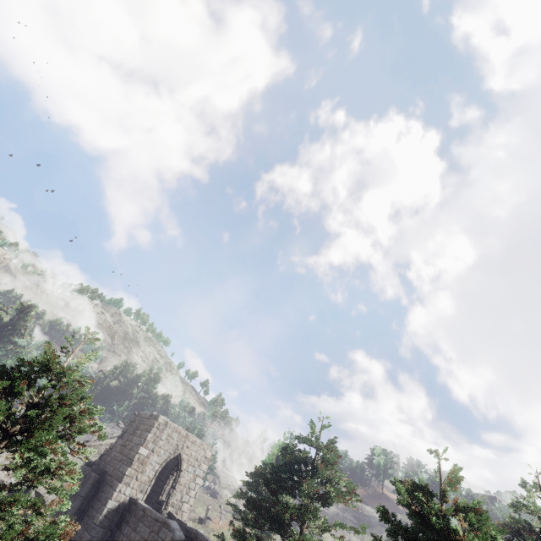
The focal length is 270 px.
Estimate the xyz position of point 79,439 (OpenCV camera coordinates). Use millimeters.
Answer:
(-17441, 15507, 24750)

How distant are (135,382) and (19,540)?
52296 millimetres

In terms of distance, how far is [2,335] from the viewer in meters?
35.1

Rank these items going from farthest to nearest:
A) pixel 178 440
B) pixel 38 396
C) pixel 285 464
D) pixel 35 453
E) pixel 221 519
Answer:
pixel 221 519, pixel 178 440, pixel 285 464, pixel 38 396, pixel 35 453

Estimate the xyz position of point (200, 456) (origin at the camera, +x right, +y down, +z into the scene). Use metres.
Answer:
(-5.45, 14.57, 21.14)

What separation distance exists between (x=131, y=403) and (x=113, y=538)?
38.6 meters

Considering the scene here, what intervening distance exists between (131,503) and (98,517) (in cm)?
173

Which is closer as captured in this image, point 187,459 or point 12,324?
point 187,459

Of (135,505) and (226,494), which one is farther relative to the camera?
(226,494)

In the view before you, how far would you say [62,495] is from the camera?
738 cm

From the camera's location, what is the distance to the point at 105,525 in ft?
52.5

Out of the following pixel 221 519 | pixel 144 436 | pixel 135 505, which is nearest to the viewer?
pixel 135 505

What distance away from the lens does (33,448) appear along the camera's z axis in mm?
7023

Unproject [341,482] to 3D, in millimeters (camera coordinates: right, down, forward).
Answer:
(3862, 11449, 14625)

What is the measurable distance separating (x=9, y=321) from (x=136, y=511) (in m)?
34.8

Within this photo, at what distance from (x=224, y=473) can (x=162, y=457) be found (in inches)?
2966

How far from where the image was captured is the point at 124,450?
63.7 feet

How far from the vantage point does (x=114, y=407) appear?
238 feet

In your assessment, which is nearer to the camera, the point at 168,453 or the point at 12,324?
the point at 168,453

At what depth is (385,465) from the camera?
79312mm

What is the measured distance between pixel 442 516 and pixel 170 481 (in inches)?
876

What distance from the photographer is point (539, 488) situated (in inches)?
543

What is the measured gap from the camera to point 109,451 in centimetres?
2055
